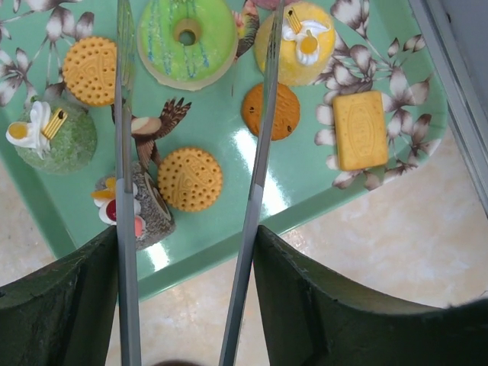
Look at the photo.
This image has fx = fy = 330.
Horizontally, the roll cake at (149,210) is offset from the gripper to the left.
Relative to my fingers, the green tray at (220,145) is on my right.
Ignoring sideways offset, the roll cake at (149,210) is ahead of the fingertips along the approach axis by 4.1 cm.
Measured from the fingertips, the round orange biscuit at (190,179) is 9.6 cm away.
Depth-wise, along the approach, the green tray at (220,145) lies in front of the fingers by 10.4 cm.
